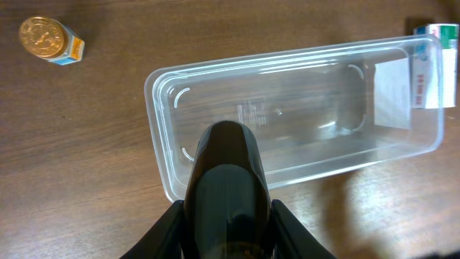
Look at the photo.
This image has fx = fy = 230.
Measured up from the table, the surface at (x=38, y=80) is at 0 millimeters.
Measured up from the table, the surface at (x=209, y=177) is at 240 millimeters.
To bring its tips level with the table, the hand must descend 230 millimeters.
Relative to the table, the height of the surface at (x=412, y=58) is 77 millimeters.
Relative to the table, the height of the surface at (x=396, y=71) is 53 millimeters.
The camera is 319 millimeters above the table.
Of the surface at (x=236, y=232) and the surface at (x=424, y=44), the surface at (x=236, y=232) is higher.
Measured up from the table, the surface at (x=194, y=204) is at 244 millimeters.
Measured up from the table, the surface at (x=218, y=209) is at 248 millimeters.
